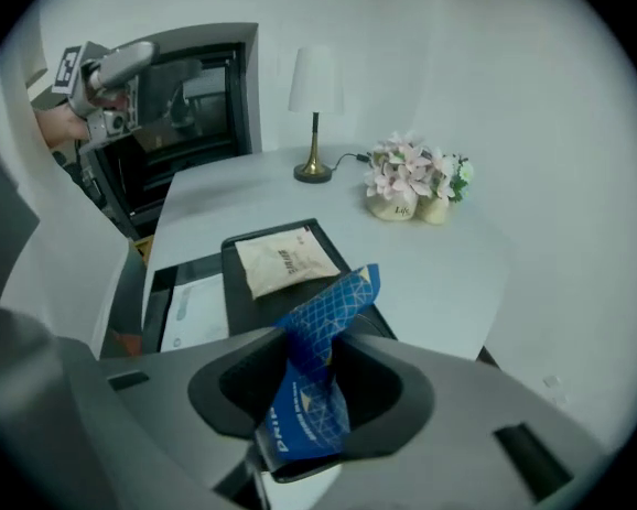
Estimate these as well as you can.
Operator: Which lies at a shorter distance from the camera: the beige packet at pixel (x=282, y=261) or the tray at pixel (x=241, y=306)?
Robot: tray
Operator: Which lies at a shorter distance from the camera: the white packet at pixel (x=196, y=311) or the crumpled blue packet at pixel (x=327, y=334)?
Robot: crumpled blue packet
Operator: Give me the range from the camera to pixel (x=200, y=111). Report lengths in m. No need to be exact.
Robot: 0.90
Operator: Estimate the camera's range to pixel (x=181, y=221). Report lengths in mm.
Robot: 327
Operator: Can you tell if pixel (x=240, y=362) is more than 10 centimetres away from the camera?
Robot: Nope.
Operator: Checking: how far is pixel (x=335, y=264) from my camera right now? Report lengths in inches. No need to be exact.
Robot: 8
